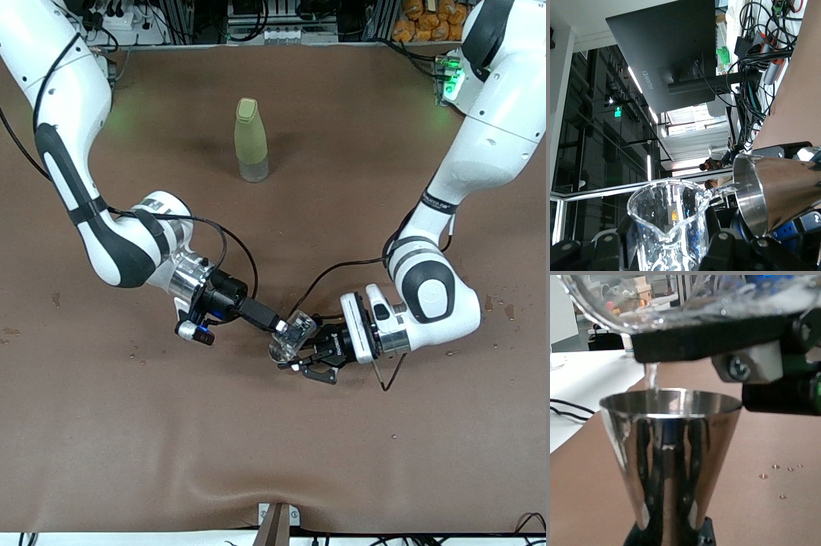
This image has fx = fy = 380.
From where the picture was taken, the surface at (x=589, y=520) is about 0.411 m away.
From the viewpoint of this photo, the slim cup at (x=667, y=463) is 0.106 m away.
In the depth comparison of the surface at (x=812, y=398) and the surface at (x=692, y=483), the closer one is the surface at (x=692, y=483).
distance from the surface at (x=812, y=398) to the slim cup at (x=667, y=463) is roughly 0.082 m
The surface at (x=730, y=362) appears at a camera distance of 0.133 m.
